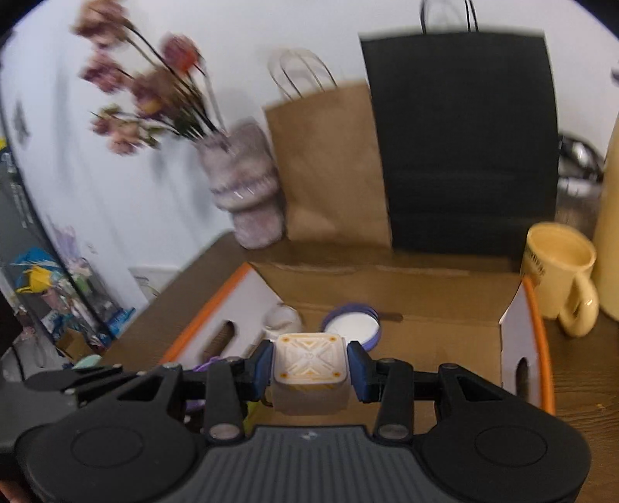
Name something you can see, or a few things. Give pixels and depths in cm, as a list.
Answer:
- cube [308, 371]: 12.3 cm

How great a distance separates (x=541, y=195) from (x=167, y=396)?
1.407ft

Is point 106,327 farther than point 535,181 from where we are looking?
Yes

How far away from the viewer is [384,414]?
2.50 inches

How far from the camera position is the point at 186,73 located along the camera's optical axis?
10.26 inches

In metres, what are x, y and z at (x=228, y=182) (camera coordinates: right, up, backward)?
(-0.145, 0.170, -0.472)

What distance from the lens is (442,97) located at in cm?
27.6

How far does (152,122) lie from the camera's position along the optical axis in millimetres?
424

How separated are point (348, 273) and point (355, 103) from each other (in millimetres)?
260

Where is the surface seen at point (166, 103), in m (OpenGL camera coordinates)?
(-0.222, 0.269, -0.339)

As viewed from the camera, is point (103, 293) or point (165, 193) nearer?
point (165, 193)

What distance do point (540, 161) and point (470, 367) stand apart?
27.2cm

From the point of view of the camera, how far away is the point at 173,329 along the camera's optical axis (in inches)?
16.41

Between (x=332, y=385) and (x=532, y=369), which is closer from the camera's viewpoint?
(x=332, y=385)

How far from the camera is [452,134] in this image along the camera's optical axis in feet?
0.978

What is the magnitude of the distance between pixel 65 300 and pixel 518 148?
7.136 feet

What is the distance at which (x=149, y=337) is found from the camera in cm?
41.6

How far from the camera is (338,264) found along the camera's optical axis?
449 millimetres
